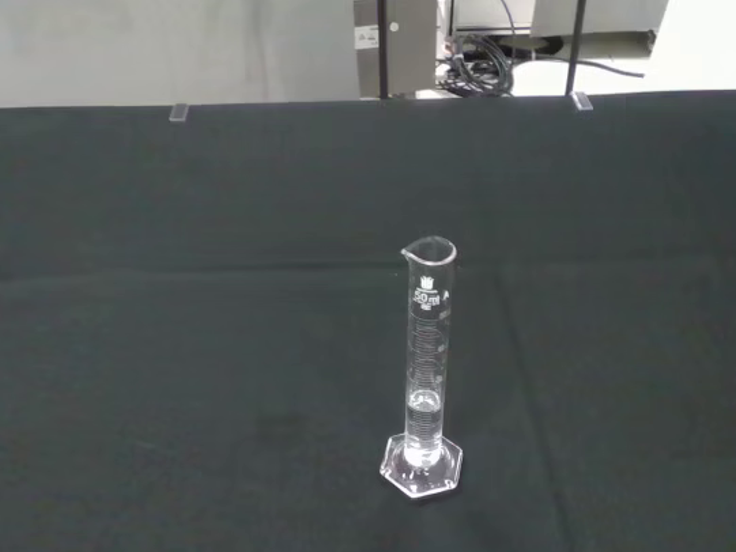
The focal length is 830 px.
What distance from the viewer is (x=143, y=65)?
6.775 feet

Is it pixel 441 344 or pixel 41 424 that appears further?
pixel 41 424

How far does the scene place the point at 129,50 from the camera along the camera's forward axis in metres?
2.039

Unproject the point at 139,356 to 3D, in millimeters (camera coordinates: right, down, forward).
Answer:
(-190, 68, 697)

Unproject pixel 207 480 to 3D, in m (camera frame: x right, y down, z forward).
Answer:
(-0.115, 0.147, 0.596)

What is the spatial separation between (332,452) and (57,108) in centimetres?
64.5

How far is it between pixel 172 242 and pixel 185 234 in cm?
1.8

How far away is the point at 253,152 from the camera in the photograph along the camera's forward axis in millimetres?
955

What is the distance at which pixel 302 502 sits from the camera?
58.0 centimetres

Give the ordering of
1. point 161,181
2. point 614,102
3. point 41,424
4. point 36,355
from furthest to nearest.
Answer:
point 614,102 > point 161,181 > point 36,355 > point 41,424

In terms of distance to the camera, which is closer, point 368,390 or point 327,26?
point 368,390

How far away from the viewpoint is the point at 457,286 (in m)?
0.765

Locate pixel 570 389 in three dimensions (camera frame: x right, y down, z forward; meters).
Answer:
(0.162, 0.091, 0.663)

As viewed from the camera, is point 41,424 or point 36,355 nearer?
point 41,424

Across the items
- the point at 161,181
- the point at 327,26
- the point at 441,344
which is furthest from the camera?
the point at 327,26

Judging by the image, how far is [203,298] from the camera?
2.474 ft

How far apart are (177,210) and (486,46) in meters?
2.108

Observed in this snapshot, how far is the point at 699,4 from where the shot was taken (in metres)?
1.468

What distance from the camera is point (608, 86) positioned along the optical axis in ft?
8.867

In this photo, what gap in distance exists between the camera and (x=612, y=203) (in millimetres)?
872

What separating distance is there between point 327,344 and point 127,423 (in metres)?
0.172

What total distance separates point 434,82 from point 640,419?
6.025 feet

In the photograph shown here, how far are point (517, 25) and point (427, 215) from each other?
7.153ft
